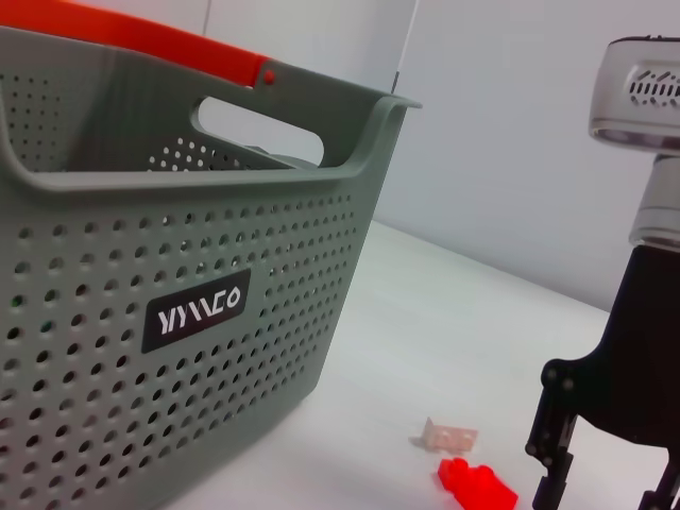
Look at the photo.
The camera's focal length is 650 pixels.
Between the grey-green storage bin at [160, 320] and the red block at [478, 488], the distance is 20.4 cm.
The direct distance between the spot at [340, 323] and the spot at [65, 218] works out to 37.7 cm.
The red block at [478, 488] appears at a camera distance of 34.6 cm.
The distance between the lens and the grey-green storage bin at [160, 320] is 23.5 cm.
